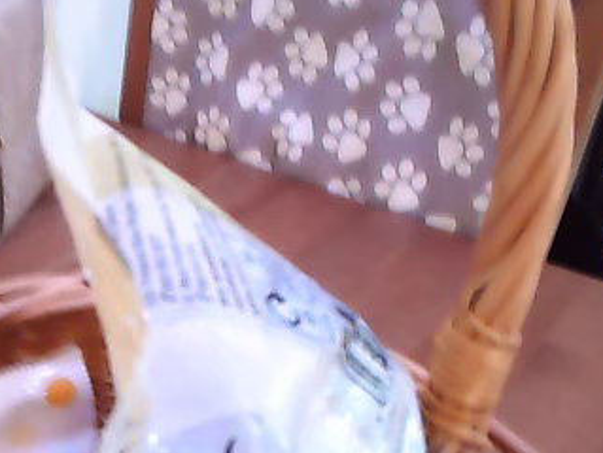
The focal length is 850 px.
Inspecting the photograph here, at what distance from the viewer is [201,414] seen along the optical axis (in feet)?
0.34

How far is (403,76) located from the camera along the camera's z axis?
53.6 cm

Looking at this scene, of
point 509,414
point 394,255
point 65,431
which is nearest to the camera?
point 65,431

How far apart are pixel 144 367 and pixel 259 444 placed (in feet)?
0.06

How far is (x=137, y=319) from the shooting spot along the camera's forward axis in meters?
0.12

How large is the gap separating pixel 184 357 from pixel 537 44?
0.269 ft

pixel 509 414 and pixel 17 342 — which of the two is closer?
pixel 17 342

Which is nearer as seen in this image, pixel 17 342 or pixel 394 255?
pixel 17 342

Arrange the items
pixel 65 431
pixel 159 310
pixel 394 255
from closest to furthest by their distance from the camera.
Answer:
1. pixel 159 310
2. pixel 65 431
3. pixel 394 255

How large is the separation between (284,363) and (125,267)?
27 millimetres

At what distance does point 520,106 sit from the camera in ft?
0.52

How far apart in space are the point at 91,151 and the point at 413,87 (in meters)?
0.41

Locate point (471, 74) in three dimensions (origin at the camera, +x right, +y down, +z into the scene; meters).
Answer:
(0.096, -0.086, 0.517)

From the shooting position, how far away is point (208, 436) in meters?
0.10

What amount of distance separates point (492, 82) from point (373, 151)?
3.17 inches

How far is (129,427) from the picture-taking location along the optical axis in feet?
0.32

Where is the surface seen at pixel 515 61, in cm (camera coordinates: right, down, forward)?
(3.6, -2.8, 15.4)

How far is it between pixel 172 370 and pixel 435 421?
0.10 m

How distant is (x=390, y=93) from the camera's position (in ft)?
1.77

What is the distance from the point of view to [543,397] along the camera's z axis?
0.40 m

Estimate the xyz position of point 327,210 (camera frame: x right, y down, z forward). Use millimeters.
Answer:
(16, -10, 543)

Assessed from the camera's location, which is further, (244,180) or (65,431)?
(244,180)

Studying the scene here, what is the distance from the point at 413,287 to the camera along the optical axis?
471 millimetres
